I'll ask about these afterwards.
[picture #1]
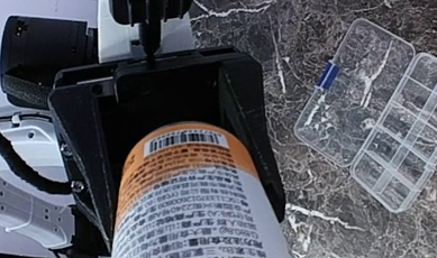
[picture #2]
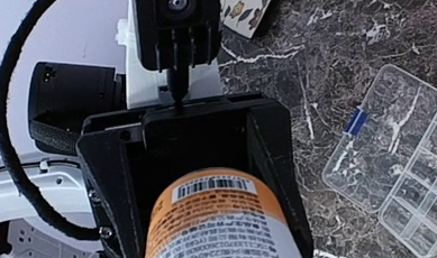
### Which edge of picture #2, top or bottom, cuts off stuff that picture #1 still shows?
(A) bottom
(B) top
(A) bottom

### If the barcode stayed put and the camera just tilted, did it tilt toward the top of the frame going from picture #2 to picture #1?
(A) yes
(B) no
(B) no

